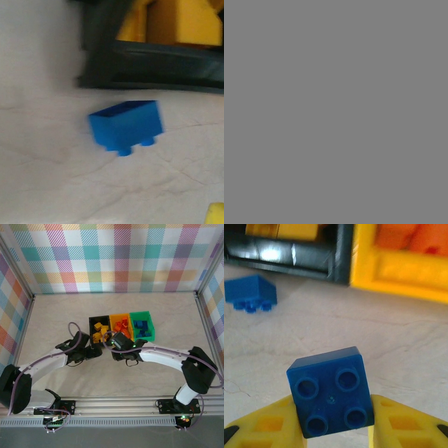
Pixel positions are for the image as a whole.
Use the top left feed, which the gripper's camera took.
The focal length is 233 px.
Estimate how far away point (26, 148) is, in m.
0.14
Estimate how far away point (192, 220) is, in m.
0.19
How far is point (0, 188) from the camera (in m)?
0.13
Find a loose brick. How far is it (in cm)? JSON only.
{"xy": [126, 125], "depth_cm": 12.2}
